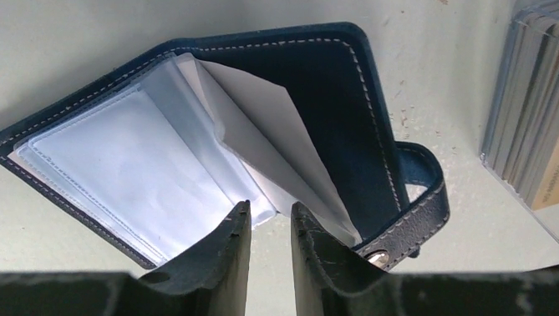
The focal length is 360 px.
> Depth to point column 133, row 0, please. Report lengths in metres. Just the number.
0.118
> Depth to point column 459, row 198, please. Report lengths in metres. Just the number.
0.225
> Depth to point column 23, row 117, please. Report lengths in metres. Just the number.
0.134
> Depth to point column 21, row 251, please. Report lengths in metres. Just the number.
0.175
